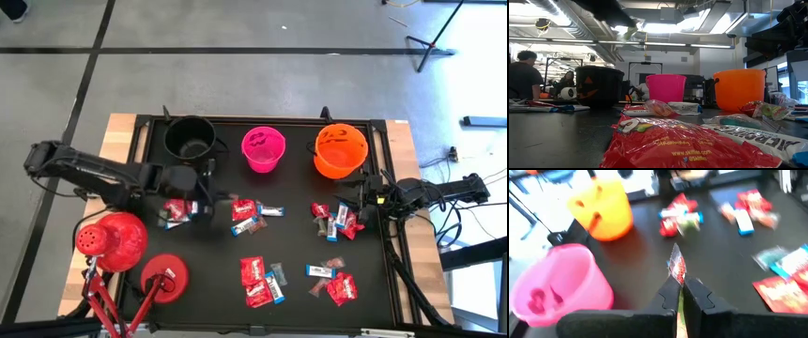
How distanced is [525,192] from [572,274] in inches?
155.76

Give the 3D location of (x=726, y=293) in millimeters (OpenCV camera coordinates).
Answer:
(133, 76, 299)

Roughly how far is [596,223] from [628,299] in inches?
8.45

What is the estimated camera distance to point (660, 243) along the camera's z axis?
0.425 meters

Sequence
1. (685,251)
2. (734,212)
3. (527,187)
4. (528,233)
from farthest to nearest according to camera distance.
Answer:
(527,187), (528,233), (734,212), (685,251)

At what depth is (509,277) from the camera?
1.781 m

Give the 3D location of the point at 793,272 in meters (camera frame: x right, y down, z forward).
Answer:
(0.261, 0.033, 0.291)

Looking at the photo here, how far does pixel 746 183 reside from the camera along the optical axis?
0.522 m

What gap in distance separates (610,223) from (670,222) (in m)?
0.169

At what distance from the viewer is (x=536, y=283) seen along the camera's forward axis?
0.294 meters

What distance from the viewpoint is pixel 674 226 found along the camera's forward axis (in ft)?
1.415

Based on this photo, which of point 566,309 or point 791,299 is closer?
point 566,309

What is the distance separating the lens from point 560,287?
34.0 centimetres

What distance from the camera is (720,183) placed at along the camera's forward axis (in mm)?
540

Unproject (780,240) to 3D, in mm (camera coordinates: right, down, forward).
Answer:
(282, -35, 351)

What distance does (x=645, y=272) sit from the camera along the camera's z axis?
37.3 cm

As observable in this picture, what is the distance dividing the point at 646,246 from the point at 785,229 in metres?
0.358

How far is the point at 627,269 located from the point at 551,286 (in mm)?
169

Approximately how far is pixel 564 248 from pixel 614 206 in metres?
0.157

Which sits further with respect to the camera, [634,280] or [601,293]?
[634,280]

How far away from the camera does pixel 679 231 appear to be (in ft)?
1.430

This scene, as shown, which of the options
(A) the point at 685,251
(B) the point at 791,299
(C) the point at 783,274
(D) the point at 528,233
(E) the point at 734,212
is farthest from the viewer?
(D) the point at 528,233
